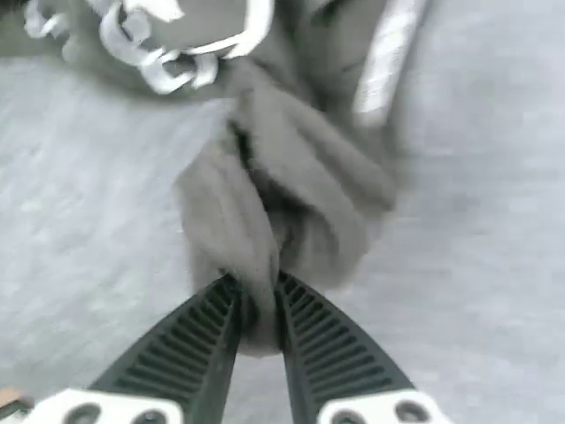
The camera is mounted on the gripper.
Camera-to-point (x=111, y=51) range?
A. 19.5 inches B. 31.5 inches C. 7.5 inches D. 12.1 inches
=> C
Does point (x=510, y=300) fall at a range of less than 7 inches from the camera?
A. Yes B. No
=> B
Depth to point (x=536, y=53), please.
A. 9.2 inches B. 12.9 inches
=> A
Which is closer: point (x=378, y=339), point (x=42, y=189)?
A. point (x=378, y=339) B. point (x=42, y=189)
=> B
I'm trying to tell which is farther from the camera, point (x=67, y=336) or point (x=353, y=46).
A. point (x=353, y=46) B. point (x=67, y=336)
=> B
